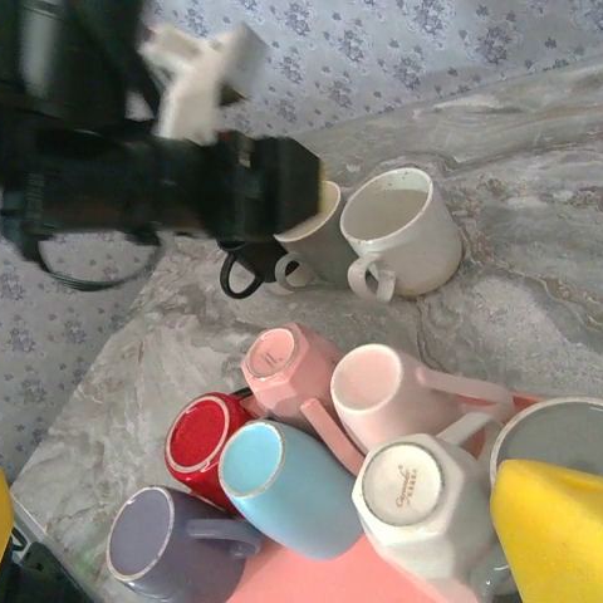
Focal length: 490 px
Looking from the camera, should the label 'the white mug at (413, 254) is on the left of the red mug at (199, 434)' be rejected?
Yes.
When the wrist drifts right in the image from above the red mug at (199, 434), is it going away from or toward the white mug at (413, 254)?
Toward.
